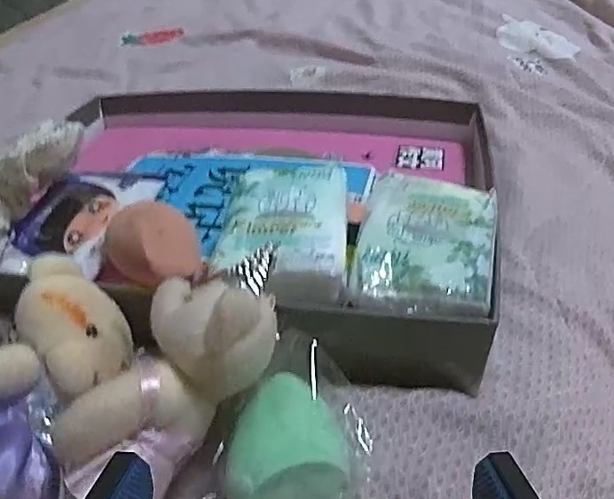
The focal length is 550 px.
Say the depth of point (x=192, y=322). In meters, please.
0.160m
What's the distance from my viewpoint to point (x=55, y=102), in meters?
0.479m
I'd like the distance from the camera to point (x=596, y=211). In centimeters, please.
29.7cm
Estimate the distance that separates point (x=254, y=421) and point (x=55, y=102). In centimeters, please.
43.3cm
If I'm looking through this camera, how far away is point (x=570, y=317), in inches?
9.2in
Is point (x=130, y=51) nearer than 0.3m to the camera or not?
no
